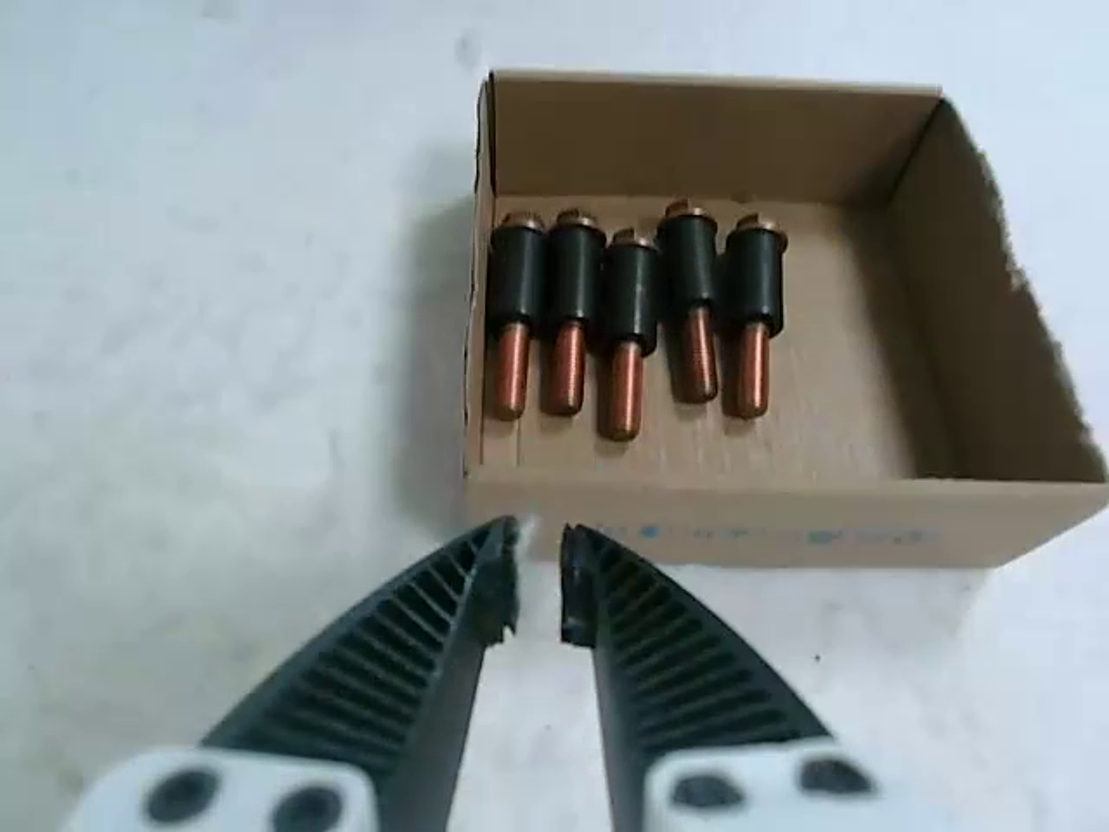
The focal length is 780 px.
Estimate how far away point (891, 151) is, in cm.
28.5
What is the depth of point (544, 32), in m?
0.35
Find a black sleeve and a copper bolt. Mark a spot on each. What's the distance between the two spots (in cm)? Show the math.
Black sleeve: at (515, 279), depth ≈ 25.1 cm
Copper bolt: at (506, 371), depth ≈ 24.2 cm
Offset across the image ≈ 3.0 cm
Depth offset = 25.1 - 24.2 = 0.9 cm
Distance = √(offset across the image² + depth offset²) = √(3.0² + 0.9²) = 3.1 cm
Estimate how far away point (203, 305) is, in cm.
26.3
